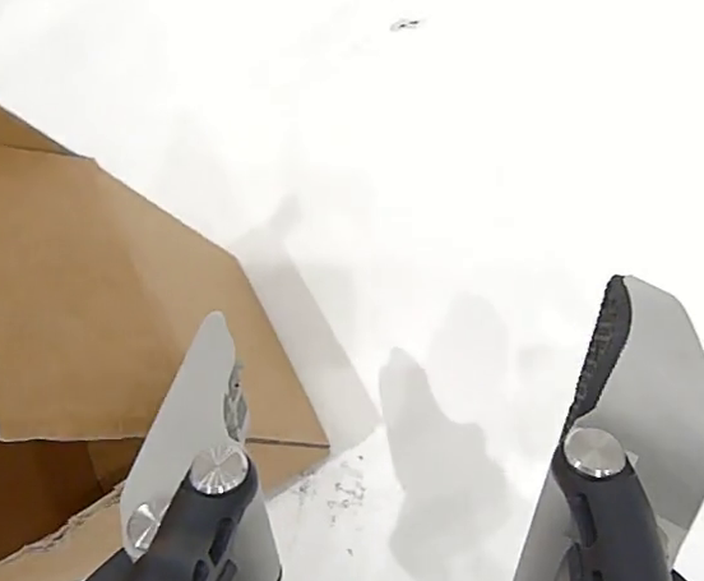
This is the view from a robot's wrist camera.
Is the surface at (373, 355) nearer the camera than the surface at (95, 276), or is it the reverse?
The surface at (95, 276) is closest.
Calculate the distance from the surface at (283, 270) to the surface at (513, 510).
Looks like 4.5 inches.
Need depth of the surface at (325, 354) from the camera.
Maybe 8.3 inches.
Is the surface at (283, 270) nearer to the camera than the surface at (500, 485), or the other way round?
The surface at (500, 485) is nearer.
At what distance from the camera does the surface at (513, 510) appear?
Around 7.2 inches.
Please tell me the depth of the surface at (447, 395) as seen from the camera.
I'd say 7.8 inches.
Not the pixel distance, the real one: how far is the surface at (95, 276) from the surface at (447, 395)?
roughly 4.3 inches
